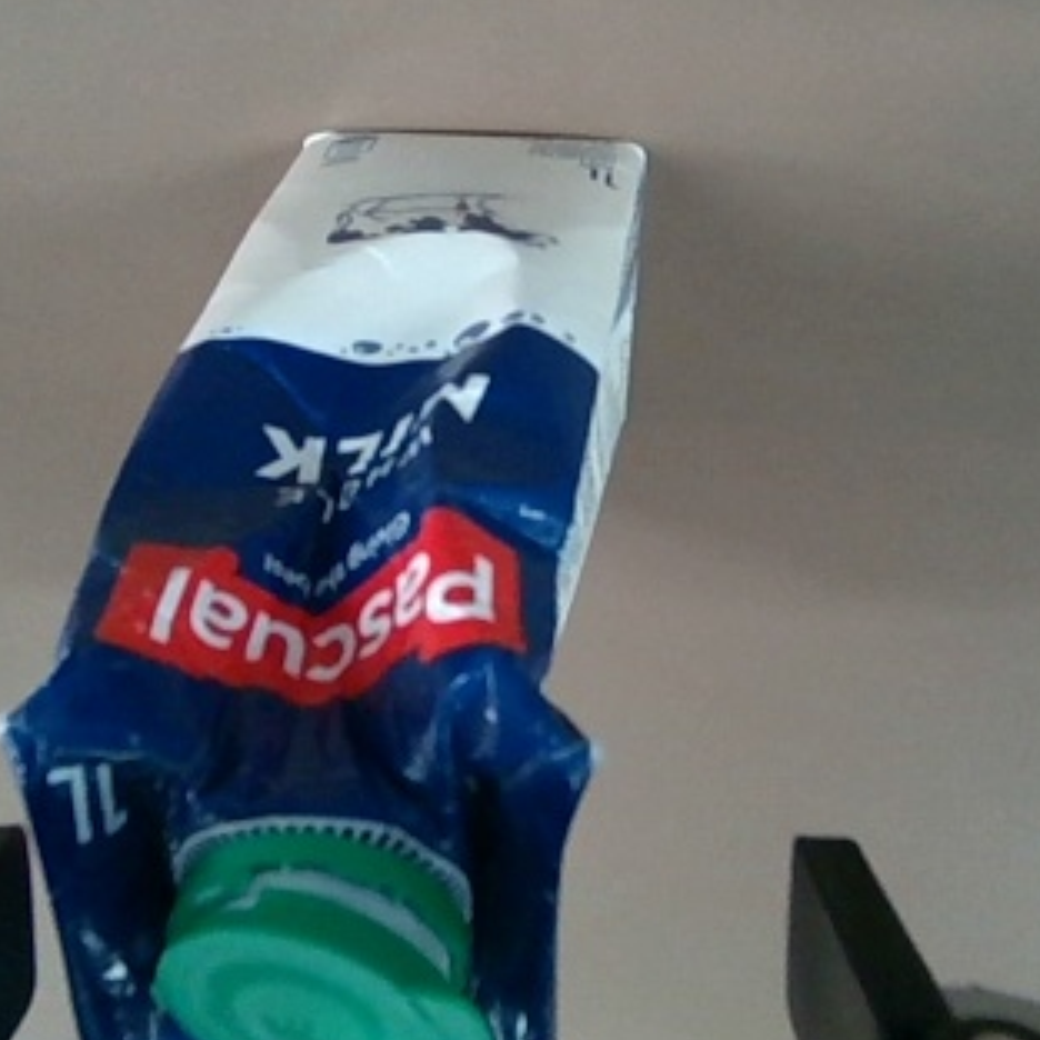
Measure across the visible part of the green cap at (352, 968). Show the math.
Physical span ≈ 2.9 cm
Opposite edges: (170, 922), (467, 998)
Apparent span = sqrt((467 - 170)^2 + (998 - 922)^2) = 307 px
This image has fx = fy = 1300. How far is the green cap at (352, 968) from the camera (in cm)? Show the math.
Depth = focal length * physical span / apparent span = 1300 * 2.9 / 307 = 12.3 cm
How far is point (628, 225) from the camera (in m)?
0.233
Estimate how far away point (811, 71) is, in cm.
26.6
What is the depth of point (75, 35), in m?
0.276
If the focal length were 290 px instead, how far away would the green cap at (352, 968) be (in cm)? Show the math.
Depth = focal length * physical span / apparent span = 290 * 2.9 / 307 = 2.7 cm
